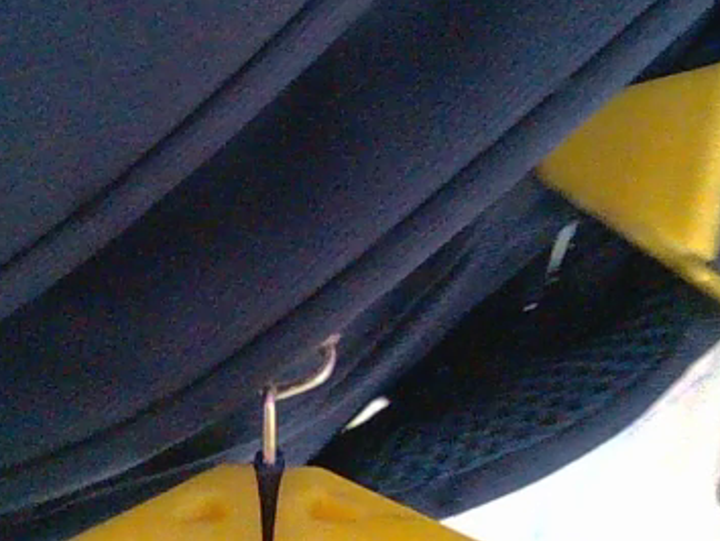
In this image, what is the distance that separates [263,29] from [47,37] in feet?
0.086

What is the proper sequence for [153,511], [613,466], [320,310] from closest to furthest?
1. [153,511]
2. [320,310]
3. [613,466]

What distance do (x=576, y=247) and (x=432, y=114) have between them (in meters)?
0.066

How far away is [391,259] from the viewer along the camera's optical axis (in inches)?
4.34

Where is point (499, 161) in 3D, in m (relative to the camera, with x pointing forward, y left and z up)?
(0.112, -0.019, 0.015)

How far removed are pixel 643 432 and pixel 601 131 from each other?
111 mm

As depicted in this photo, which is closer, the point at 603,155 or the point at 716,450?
the point at 603,155

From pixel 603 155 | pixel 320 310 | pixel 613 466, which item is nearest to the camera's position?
pixel 320 310

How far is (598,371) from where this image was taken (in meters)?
0.152

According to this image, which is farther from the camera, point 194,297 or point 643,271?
point 643,271

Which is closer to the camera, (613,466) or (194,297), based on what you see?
(194,297)

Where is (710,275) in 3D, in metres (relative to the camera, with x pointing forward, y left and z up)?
(0.146, -0.060, -0.001)

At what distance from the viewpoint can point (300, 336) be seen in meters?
0.109

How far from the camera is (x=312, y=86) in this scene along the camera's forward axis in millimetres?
111

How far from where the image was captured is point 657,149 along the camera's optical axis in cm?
15.0

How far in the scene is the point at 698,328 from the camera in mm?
155

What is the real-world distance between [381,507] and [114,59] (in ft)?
0.194

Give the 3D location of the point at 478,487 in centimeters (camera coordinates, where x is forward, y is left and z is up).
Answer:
(14.4, -2.0, -3.7)

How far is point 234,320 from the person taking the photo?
10.8cm

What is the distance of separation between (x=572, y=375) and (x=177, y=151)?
0.088 meters

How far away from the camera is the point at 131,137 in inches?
3.69

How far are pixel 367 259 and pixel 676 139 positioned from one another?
70mm

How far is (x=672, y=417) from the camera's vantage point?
0.241m
